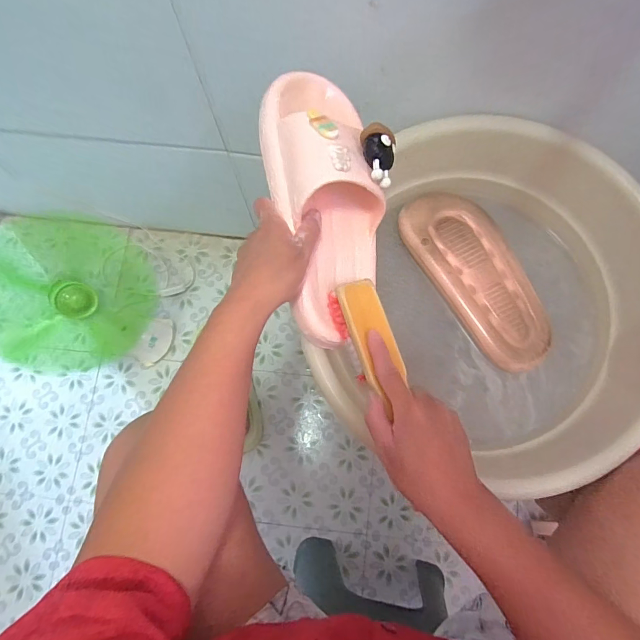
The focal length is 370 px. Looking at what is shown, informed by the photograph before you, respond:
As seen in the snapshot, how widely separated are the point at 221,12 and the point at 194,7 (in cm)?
2.5

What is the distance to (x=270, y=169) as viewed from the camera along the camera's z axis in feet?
1.188

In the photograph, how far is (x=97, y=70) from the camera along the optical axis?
1.852 ft

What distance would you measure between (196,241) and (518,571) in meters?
0.837

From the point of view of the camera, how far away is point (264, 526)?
2.458 feet

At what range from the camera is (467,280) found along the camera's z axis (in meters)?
0.479

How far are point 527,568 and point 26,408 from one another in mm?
956

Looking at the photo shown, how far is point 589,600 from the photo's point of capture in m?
0.248

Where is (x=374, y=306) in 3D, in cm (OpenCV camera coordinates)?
(5.3, -1.3, 36.0)

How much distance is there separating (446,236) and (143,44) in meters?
0.503

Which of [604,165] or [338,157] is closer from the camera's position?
[338,157]

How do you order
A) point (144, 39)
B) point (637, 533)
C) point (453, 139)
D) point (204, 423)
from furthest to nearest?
point (144, 39) → point (453, 139) → point (637, 533) → point (204, 423)

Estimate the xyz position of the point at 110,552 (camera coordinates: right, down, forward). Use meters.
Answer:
(-0.129, 0.145, 0.229)

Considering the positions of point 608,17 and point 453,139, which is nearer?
point 608,17

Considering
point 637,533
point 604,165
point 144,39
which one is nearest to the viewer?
point 637,533

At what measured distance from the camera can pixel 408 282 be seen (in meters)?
0.511

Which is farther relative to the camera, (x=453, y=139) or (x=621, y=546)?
(x=453, y=139)

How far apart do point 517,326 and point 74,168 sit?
0.799 meters

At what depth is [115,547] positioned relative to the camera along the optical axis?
231 mm

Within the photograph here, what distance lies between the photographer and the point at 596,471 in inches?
13.94

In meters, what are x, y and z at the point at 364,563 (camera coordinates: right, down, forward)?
(0.091, 0.486, 0.723)

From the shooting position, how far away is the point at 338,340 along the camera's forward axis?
0.366 meters

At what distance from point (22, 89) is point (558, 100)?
2.339 feet
